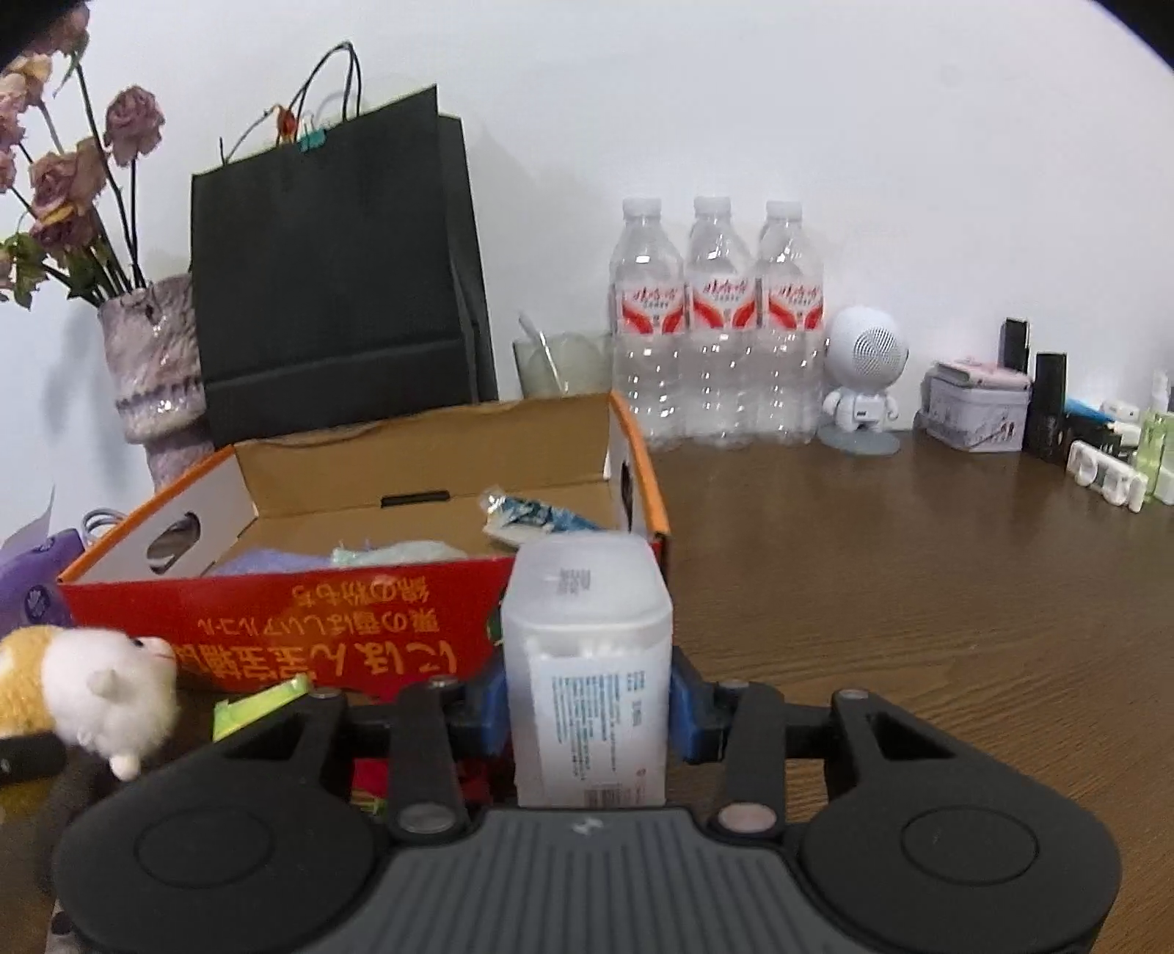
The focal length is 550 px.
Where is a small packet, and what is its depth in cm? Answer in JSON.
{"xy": [536, 514], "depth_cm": 32.8}
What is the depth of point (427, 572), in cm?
19.0
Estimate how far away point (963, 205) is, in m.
0.399
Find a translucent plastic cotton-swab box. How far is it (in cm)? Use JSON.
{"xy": [588, 661], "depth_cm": 10.2}
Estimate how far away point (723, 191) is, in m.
0.419
